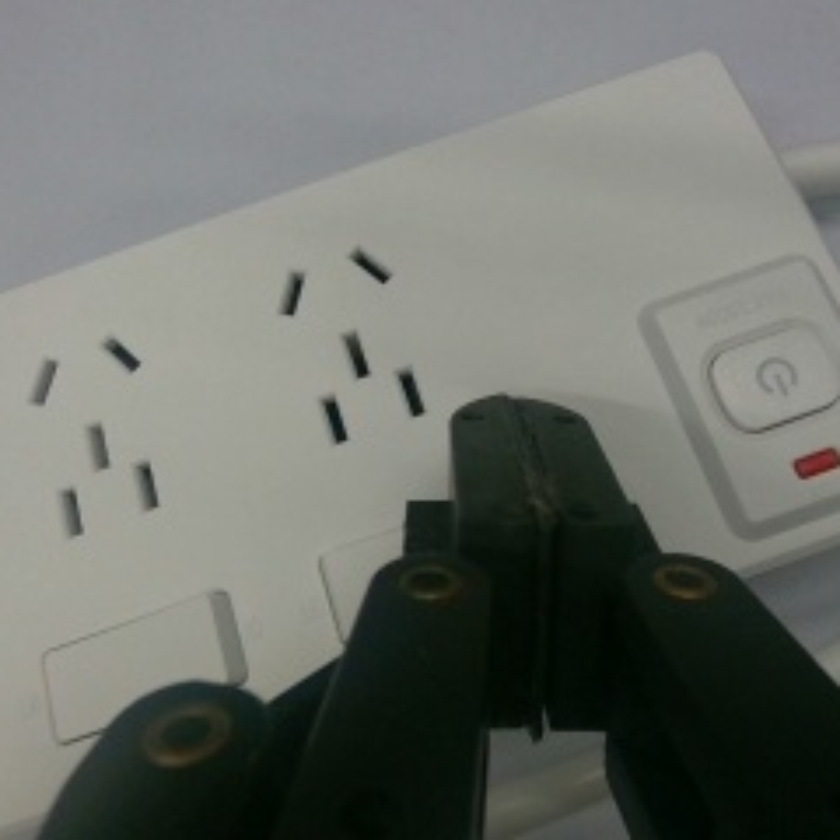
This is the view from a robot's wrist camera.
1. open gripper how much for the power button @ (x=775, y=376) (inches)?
0.5 inches
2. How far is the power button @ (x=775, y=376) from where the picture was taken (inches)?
4.4 inches
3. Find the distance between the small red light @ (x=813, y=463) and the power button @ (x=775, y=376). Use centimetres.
1.4 centimetres
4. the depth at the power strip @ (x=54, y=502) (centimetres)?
12.0 centimetres
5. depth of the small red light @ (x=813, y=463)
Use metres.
0.107 metres
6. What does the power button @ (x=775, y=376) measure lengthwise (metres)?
0.018 metres
